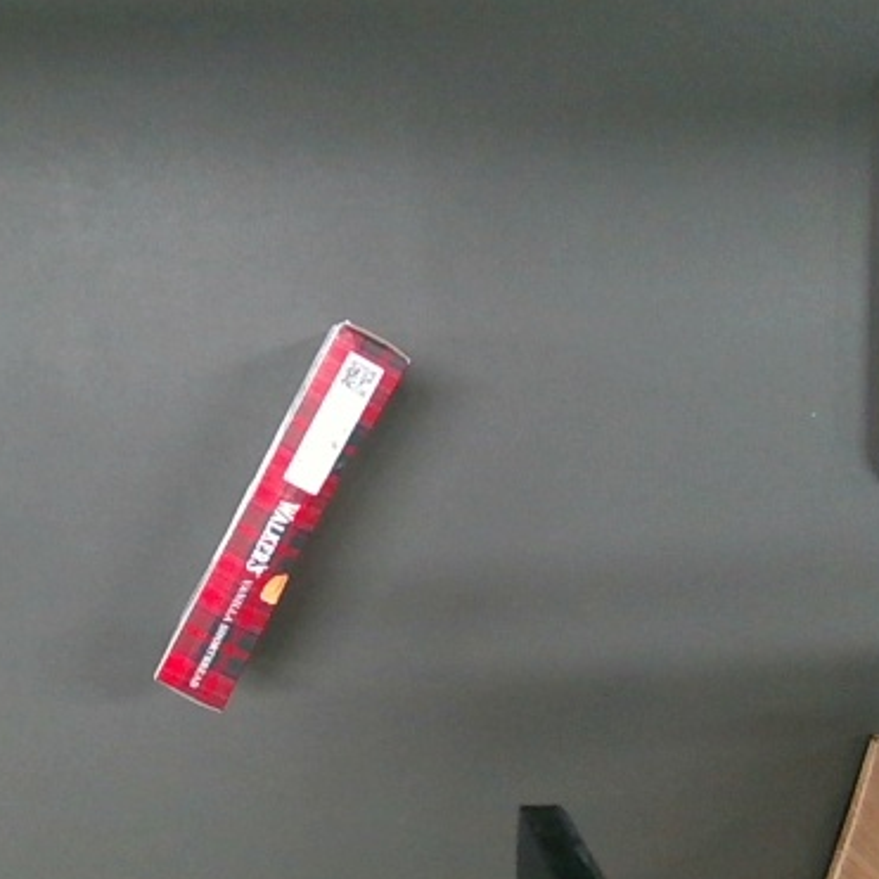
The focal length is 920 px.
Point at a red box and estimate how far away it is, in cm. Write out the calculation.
Pixel: (354, 377)
Edges: (182, 695), (375, 336)
Apparent size = √((375 - 182)² + (695 - 336)²) = 408 px
Actual size ≈ 21.5 cm
Depth = focal length × actual size / apparent size = 920 × 21.5 / 408 = 48.5 cm
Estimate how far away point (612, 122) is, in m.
0.524
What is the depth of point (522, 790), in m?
0.600
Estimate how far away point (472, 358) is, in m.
0.544
